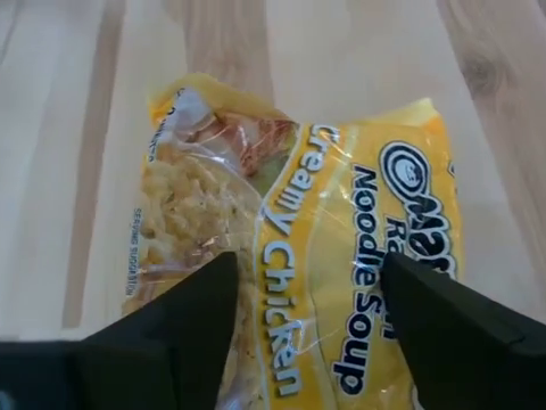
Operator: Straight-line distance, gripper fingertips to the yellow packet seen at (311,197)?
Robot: about 1.0 in
